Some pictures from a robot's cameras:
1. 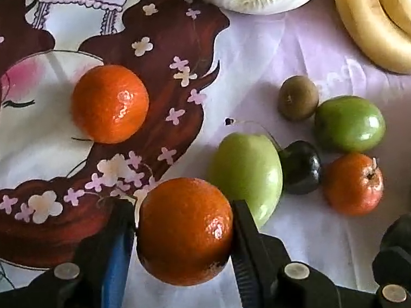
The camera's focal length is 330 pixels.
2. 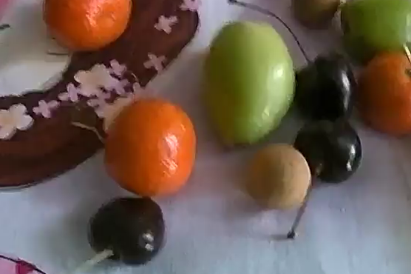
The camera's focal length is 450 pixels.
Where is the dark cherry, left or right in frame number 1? Right.
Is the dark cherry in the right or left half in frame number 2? Left.
